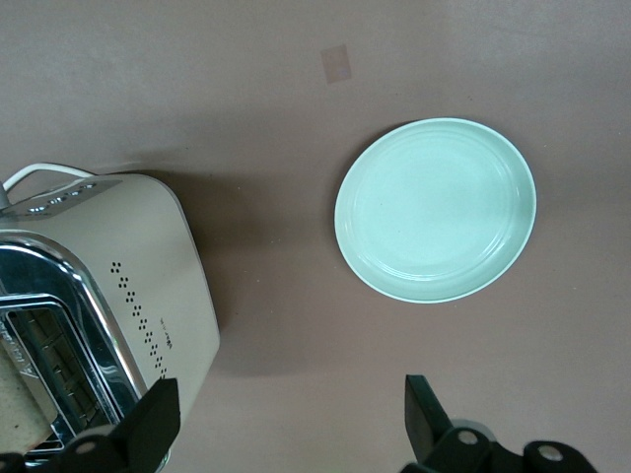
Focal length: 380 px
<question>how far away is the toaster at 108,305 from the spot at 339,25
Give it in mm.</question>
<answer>301</answer>
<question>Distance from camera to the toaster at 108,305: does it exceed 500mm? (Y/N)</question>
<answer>N.</answer>
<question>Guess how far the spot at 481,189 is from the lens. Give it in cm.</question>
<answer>38.6</answer>
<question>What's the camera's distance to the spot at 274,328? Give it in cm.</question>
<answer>48.2</answer>
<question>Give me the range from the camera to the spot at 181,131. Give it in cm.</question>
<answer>38.6</answer>
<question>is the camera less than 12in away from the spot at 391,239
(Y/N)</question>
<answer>N.</answer>
